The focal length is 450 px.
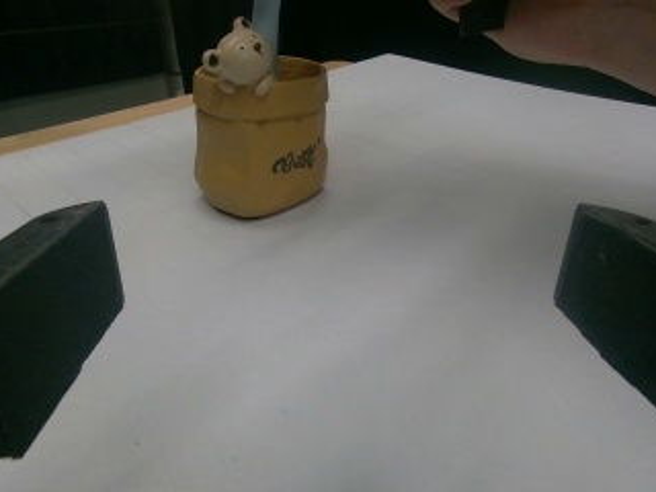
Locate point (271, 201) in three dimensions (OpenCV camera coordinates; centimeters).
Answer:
(-3.3, -2.6, 26.0)

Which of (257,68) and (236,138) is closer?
(257,68)

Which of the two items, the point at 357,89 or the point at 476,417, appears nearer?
the point at 476,417

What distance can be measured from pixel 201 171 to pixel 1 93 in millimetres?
1558

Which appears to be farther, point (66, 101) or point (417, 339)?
point (66, 101)

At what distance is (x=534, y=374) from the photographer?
0.178 metres

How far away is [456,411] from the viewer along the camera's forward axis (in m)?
0.162

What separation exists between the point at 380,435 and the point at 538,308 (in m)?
0.105

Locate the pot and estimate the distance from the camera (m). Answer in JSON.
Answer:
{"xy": [261, 138], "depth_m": 0.239}

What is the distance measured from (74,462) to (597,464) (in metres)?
0.171

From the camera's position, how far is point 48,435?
0.485ft

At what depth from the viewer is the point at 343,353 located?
18.3cm

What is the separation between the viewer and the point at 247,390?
0.166 metres

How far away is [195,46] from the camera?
171.9 cm

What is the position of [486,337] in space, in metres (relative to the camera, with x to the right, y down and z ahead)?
(0.069, 0.039, 0.194)

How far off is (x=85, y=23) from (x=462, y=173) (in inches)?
64.26

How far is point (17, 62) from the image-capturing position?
1.396m

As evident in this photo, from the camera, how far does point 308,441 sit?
0.150 metres
